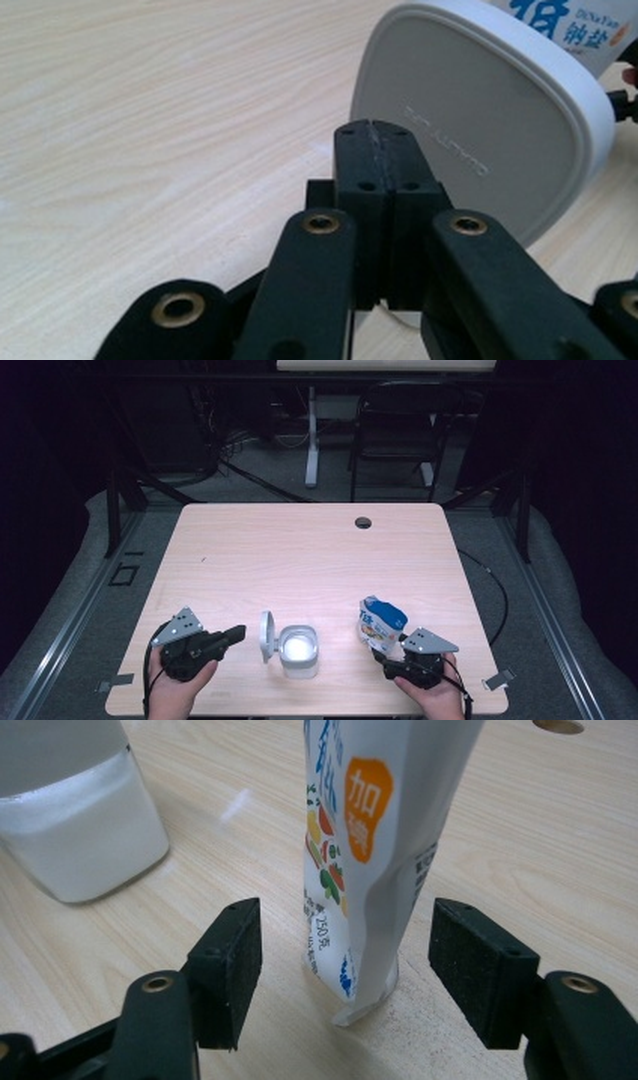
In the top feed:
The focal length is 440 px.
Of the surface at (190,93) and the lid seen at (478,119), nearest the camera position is the lid seen at (478,119).
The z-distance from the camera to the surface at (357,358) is 22.6 centimeters.
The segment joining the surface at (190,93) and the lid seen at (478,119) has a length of 25.5 centimeters.
